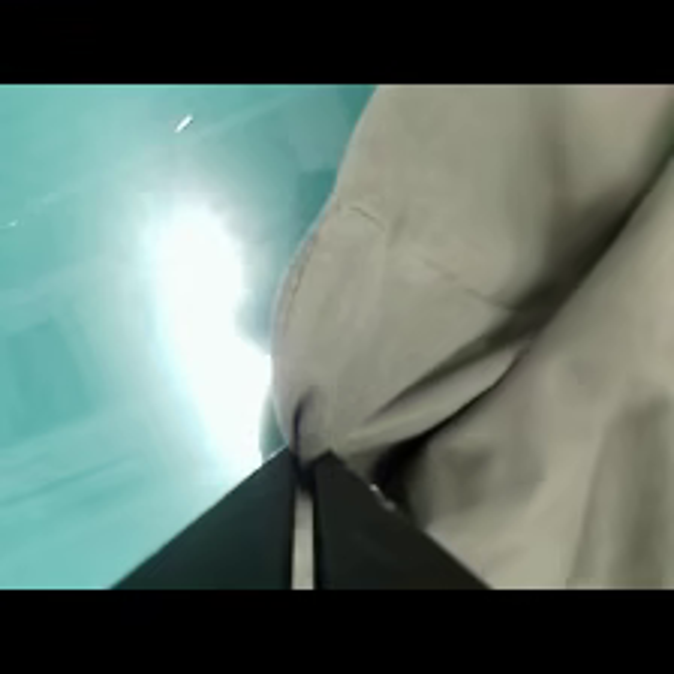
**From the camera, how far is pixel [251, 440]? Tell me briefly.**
Roughly 30 cm from the viewpoint.

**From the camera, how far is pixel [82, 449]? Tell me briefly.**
Roughly 30 cm from the viewpoint.

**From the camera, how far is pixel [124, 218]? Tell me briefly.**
Roughly 28 cm from the viewpoint.

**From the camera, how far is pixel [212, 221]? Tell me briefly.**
Roughly 28 cm from the viewpoint.

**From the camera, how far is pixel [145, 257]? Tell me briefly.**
Roughly 29 cm from the viewpoint.

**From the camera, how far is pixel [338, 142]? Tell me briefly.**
Roughly 28 cm from the viewpoint.

